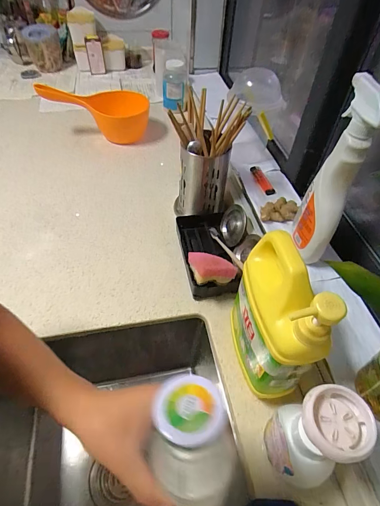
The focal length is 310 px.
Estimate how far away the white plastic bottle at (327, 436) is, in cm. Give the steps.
Edges: (271, 465), (370, 408)
Physical size ≈ 12.9 cm
Apparent size = √((370 - 271)² + (465 - 408)²) = 114 px
Distance = focal length · physical size / apparent size = 310 · 12.9 / 114 = 35.1 cm
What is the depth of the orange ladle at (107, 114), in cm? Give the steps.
Edges: (35, 93), (149, 102)
Physical size ≈ 31.3 cm
Apparent size = √((149 - 35)² + (102 - 93)²) = 114 px
Distance = focal length · physical size / apparent size = 310 · 31.3 / 114 = 85.1 cm
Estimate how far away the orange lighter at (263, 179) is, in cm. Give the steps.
Edges: (252, 166), (272, 195)
Physical size ≈ 7.3 cm
Apparent size = √((272 - 252)² + (195 - 166)²) = 35 px
Distance = focal length · physical size / apparent size = 310 · 7.3 / 35 = 64.7 cm
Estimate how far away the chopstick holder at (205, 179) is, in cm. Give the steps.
Edges: (190, 142), (182, 216)
Physical size ≈ 15.7 cm
Apparent size = √((190 - 182)² + (216 - 142)²) = 74 px
Distance = focal length · physical size / apparent size = 310 · 15.7 / 74 = 65.8 cm
